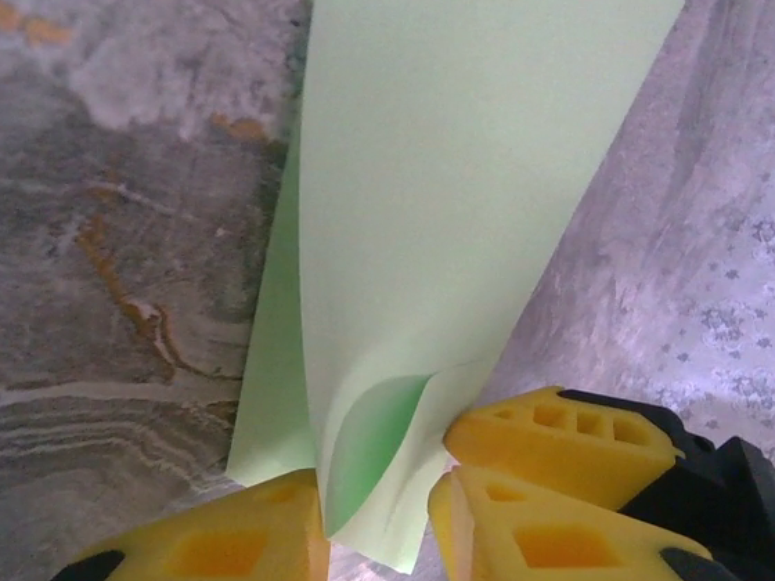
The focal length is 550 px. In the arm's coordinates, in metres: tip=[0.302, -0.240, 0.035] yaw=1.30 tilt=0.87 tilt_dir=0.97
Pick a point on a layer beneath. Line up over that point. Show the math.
Layer beneath: pixel (277, 396)
Where the gripper would land: (321, 441)
Gap right in the picture ~ -0.005 m
Gap up in the picture ~ 0.014 m
Picture right, in the arm's axes = (cos(yaw), sin(yaw)) = (cos(1.30), sin(1.30)) = (0.267, 0.964)
Picture up, in the arm's axes = (-sin(yaw), cos(yaw)) = (-0.964, 0.267)
Move = gap right * picture right + gap up * picture up = -0.005 * (0.267, 0.964) + 0.014 * (-0.964, 0.267) = (-0.015, -0.001) m
Target = tip + move = (0.302, -0.240) + (-0.015, -0.001) = (0.287, -0.241) m
Length of the move = sqrt((-0.015)**2 + (-0.001)**2) = 0.015 m
Lined up before moving (within 0.02 m)? 0.015 < 0.02, so yes
